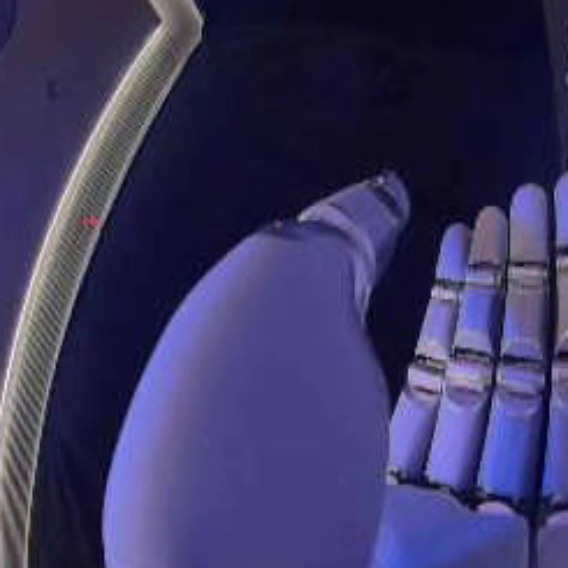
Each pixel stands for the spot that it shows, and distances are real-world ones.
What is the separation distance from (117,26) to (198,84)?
52.2cm

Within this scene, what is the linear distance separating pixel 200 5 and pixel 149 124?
63.1cm

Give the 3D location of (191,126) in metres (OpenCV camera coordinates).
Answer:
(-0.408, -0.526, 1.263)

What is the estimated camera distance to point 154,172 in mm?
1280

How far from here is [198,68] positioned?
4.647 ft

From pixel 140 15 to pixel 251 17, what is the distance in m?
0.58

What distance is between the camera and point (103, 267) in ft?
4.13

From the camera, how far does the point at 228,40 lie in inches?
54.66

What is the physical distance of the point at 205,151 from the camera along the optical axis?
1.16 meters

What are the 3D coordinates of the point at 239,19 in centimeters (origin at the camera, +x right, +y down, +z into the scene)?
(-27.6, -107.4, 141.4)

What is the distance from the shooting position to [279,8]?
50.88 inches

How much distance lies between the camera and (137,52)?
1.37 metres

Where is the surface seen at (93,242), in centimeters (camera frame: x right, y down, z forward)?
(-86.1, -15.0, 130.1)

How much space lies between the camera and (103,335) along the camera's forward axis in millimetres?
1148

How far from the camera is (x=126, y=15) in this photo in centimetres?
129.9
